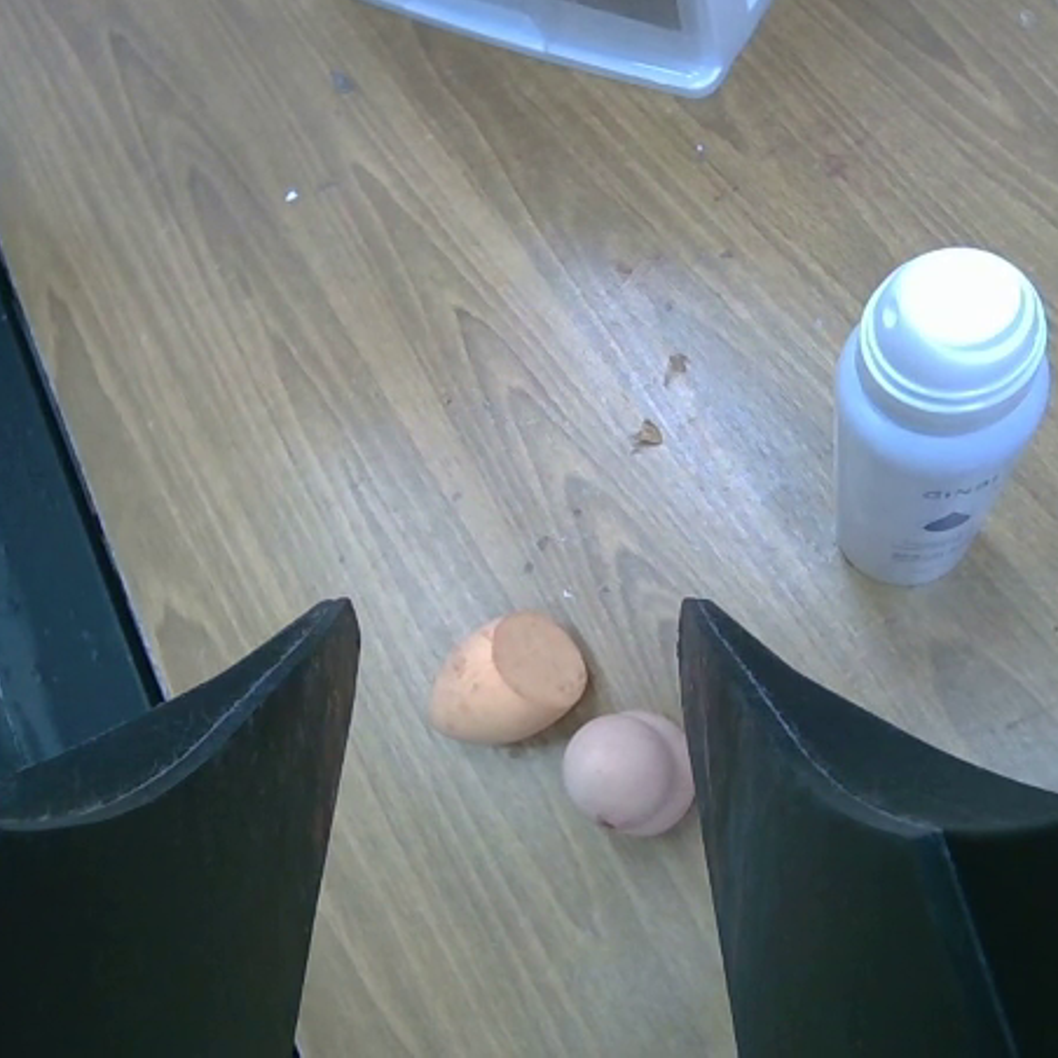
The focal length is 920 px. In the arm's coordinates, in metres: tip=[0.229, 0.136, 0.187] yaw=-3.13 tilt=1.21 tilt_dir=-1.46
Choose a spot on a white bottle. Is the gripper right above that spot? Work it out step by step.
White bottle: at (944, 368)
Where the gripper would land: (676, 719)
Error right in the image ≈ 0.075 m
Error up in the image ≈ 0.046 m
Image right, in the arm's axes = (cos(yaw), sin(yaw)) = (cos(-3.13), sin(-3.13)) = (-1.000, -0.012)
Image up, in the arm's axes = (-sin(yaw), cos(yaw)) = (0.012, -1.000)
Move = error right × image right + error up × image up = 0.075 × (-1.000, -0.012) + 0.046 × (0.012, -1.000) = (-0.074, -0.047) m
Target = tip + move = (0.229, 0.136) + (-0.074, -0.047) = (0.155, 0.089) m
Length of the move = √((-0.074)² + (-0.047)²) = 0.088 m
Lined up (within 0.02 m)? 0.088 ≥ 0.02, so no
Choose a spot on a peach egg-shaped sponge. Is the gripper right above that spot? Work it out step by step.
Peach egg-shaped sponge: at (516, 672)
Where the gripper would land: (676, 719)
Error right in the image ≈ -0.045 m
Error up in the image ≈ 0.014 m
Image right, in the arm's axes = (cos(yaw), sin(yaw)) = (cos(-3.13), sin(-3.13)) = (-1.000, -0.012)
Image up, in the arm's axes = (-sin(yaw), cos(yaw)) = (0.012, -1.000)
Move = error right × image right + error up × image up = -0.045 × (-1.000, -0.012) + 0.014 × (0.012, -1.000) = (0.045, -0.013) m
Target = tip + move = (0.229, 0.136) + (0.045, -0.013) = (0.274, 0.123) m
Length of the move = √(0.045² + (-0.013)²) = 0.047 m
Lined up (within 0.02 m)? 0.047 ≥ 0.02, so no
